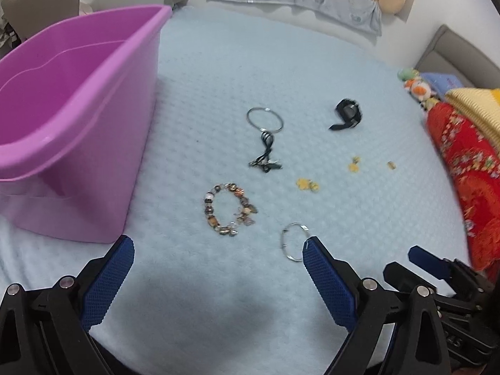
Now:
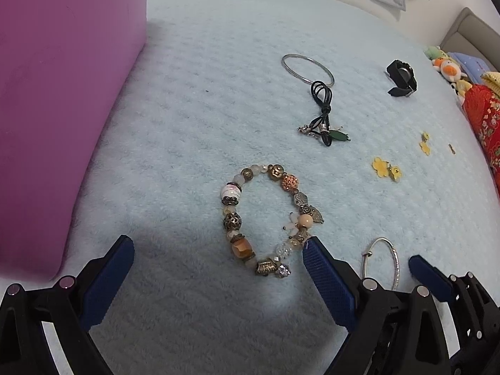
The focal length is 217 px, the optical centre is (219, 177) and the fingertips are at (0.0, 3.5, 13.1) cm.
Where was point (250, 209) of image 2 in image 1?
[218, 205]
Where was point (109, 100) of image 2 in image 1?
[141, 146]
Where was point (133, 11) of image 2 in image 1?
[148, 82]
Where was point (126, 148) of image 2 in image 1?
[153, 175]
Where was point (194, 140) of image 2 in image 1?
[190, 171]
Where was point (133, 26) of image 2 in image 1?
[151, 95]
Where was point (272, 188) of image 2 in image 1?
[230, 195]
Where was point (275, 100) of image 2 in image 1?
[237, 145]
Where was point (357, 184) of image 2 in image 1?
[283, 193]
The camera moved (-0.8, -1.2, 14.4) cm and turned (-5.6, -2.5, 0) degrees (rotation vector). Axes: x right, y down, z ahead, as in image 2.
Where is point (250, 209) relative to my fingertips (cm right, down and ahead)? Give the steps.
Same point in image 1: (218, 205)
Lens distortion: too large to triangulate
Depth ≈ 13.2 cm
Right of the camera = (x - centre x) × depth / focal length = (250 - 219) × 13.2 / 217 = 1.9 cm
Down from the camera = (y - centre y) × depth / focal length = (209 - 177) × 13.2 / 217 = 1.9 cm
From the fingertips = (right, down, depth) - fingertips = (1.9, 1.9, 13.2) - (0.0, 3.5, 13.1) = (1.9, -1.6, 0.1) cm
Between the fingers? maybe
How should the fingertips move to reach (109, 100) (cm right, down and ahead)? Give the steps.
Same point in image 1: (141, 146)
Lens distortion: too large to triangulate
Depth ≈ 15.5 cm
Right of the camera ≈ -9.1 cm
Down from the camera ≈ -6.4 cm
From the fingertips = (right, down, depth) - fingertips = (-9.1, -6.4, 15.5) - (0.0, 3.5, 13.1) = (-9.1, -9.9, 2.4) cm
Between the fingers? no
